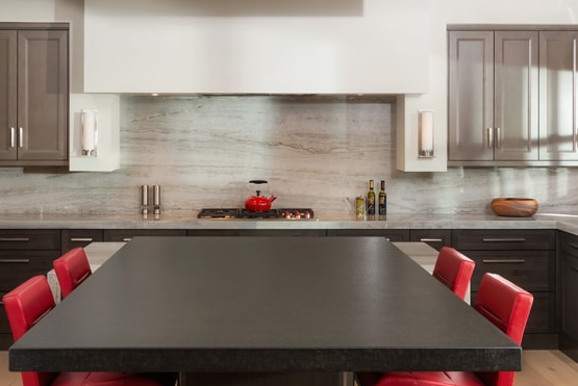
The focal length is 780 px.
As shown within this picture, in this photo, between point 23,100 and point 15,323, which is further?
point 23,100

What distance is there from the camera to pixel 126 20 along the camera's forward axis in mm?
5554

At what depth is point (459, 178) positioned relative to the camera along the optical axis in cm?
633

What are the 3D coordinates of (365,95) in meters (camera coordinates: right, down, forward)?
(0.57, -0.74, 5.92)

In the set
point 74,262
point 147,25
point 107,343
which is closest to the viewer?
point 107,343

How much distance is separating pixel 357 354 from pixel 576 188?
5.17m

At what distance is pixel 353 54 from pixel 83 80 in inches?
77.6

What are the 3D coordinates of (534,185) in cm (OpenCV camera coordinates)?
(199, -6, 641)

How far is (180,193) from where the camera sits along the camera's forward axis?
6280 mm

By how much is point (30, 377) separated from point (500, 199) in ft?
15.0

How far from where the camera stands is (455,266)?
10.3 feet

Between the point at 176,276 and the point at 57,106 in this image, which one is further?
the point at 57,106

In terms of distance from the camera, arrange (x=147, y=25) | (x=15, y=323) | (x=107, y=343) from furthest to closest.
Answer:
(x=147, y=25), (x=15, y=323), (x=107, y=343)

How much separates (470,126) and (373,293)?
3787mm

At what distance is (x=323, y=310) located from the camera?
7.16 ft

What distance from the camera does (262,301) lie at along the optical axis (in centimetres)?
230

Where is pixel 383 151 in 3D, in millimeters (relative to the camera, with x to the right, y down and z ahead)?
(761, -337, 6309)

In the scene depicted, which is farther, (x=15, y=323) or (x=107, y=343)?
(x=15, y=323)

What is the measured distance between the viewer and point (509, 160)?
6.00m

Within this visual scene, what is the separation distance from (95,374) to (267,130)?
13.1ft

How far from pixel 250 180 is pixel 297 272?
347 cm

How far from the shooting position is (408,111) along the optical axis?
234 inches

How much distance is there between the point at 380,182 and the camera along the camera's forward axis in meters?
6.29
